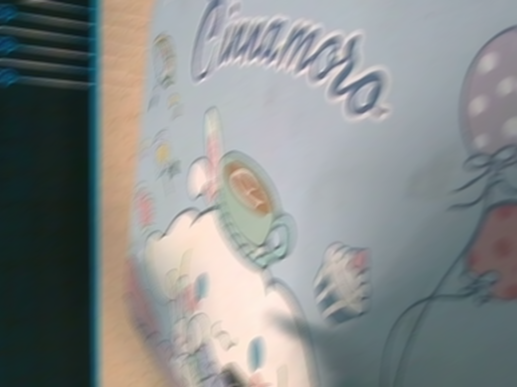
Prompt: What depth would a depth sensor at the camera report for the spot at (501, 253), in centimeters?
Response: Its depth is about 6.6 centimeters.

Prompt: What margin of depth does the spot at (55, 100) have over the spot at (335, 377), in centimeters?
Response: The gap is 56.5 centimeters.

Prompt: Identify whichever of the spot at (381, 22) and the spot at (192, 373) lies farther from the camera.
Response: It would be the spot at (192, 373).

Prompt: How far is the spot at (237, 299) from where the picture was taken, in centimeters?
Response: It's roughly 13.0 centimeters from the lens.

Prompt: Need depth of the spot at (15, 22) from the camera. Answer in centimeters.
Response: 63.5 centimeters, roughly.

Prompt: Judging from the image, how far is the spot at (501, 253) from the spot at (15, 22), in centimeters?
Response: It comes to 68.4 centimeters.

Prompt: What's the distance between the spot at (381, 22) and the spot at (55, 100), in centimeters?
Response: Estimated: 63.8 centimeters.

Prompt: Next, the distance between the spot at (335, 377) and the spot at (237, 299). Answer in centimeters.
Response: Approximately 4.0 centimeters.

